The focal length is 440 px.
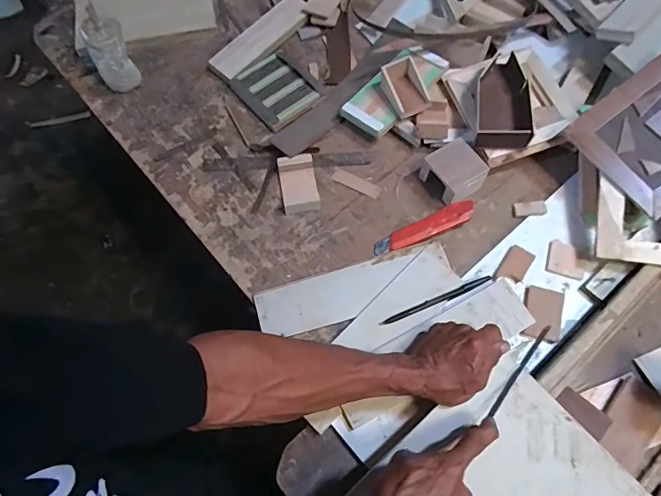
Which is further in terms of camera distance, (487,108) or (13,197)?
(13,197)

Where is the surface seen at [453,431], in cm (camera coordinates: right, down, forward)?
(13.0, 19.4, 46.4)

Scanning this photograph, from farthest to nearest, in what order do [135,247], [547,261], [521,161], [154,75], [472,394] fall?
[135,247]
[154,75]
[521,161]
[547,261]
[472,394]

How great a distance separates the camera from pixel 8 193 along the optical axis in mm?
1464

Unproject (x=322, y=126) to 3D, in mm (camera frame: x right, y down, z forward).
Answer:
(-12, -190, 686)

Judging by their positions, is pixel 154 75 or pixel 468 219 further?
pixel 154 75

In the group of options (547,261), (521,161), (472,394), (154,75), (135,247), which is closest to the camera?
(472,394)

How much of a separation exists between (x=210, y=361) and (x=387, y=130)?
0.454m

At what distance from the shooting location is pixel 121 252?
4.730ft

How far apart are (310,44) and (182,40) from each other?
21.8 cm

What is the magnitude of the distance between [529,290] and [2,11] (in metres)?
2.067

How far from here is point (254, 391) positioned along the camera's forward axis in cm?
35.3

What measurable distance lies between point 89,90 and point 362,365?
2.076 ft

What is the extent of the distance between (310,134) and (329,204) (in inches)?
4.84

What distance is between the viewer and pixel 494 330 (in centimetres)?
49.0

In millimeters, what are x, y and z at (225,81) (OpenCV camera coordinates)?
(-172, -274, 728)

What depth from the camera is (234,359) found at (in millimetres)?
341

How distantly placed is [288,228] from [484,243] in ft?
0.901

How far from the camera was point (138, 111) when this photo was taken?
27.82 inches

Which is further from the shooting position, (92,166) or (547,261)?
(92,166)

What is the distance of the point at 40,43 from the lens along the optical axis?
74.9 cm

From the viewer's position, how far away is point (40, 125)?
5.235 ft

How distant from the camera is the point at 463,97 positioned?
2.130 ft
